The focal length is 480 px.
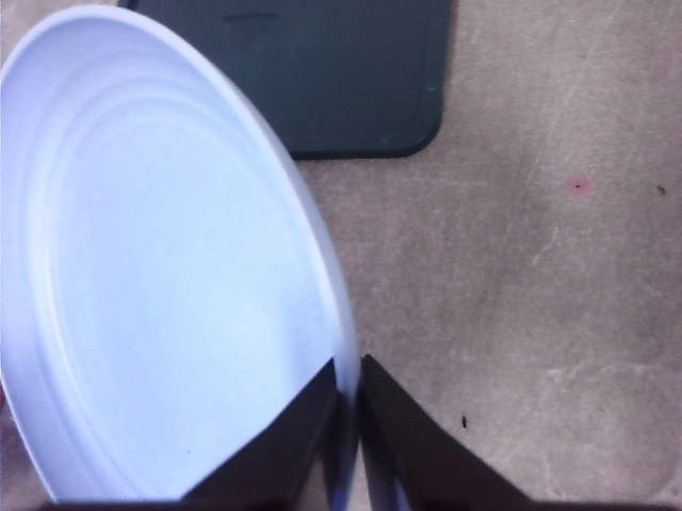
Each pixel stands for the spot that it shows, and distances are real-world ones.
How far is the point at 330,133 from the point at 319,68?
0.158 feet

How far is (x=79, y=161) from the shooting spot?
0.602 feet

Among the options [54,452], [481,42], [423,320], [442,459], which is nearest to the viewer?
[442,459]

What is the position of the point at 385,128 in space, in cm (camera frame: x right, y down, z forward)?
(2.1, -7.4, 28.3)

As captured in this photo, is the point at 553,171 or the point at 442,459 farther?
the point at 553,171

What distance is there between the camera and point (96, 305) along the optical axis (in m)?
0.202

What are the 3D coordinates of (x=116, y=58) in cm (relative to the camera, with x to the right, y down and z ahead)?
(-7.1, -6.0, 14.8)

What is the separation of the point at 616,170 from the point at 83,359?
26.5 cm

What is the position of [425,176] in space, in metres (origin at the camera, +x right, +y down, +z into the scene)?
(0.043, -0.044, 0.273)

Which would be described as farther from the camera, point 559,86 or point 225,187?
point 559,86

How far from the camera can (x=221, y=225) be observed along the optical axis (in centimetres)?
14.9

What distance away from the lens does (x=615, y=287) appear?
9.00 inches

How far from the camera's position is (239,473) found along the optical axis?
7.1cm

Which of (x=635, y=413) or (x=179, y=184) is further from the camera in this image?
(x=635, y=413)

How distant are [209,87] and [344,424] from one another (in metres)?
0.094

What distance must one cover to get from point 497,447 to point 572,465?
1.27 inches

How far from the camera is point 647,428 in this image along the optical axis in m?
0.210

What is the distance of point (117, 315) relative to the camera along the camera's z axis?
0.641 ft

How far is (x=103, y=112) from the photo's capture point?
166mm

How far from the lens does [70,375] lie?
0.212 meters

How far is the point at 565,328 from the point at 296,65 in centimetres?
22.5

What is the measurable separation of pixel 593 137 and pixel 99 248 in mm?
240

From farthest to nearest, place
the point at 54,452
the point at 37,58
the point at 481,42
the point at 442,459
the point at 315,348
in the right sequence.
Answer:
the point at 481,42 > the point at 54,452 > the point at 37,58 > the point at 315,348 > the point at 442,459
